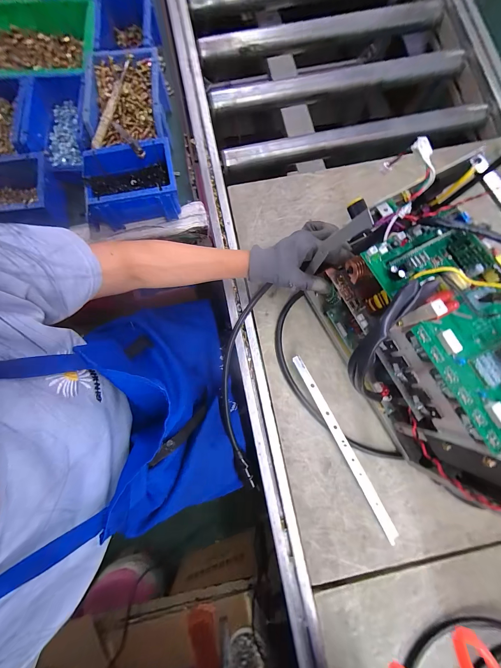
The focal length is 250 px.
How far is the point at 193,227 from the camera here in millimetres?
452

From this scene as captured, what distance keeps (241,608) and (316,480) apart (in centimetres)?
59.3

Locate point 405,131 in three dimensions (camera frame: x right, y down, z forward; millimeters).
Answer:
(338, -441, 551)

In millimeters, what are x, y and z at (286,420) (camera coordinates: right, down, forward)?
(60, 145, 426)

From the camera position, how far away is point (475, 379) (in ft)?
0.813

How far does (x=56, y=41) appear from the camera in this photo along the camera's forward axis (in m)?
0.511

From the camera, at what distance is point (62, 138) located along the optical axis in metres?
0.462

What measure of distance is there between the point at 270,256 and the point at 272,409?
25.0 cm

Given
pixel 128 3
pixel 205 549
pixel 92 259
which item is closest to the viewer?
pixel 92 259

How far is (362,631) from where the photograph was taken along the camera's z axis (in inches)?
14.79

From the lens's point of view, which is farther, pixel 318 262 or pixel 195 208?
pixel 195 208

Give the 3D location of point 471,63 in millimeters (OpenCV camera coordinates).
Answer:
(496, -609, 570)

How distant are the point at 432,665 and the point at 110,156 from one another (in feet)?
2.989

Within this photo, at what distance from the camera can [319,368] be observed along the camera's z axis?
44.4 cm

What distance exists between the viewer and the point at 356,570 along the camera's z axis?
389 mm

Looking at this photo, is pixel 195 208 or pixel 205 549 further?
pixel 205 549

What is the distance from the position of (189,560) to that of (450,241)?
1.259 m

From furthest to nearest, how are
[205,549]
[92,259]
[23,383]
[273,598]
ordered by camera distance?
[205,549] > [273,598] > [92,259] > [23,383]

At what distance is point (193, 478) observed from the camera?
0.462 metres

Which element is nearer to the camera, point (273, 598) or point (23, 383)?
point (23, 383)

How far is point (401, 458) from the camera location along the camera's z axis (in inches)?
16.04

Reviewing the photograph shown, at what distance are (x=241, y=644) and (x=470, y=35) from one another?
1564 millimetres

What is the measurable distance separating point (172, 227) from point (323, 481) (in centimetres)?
50.3
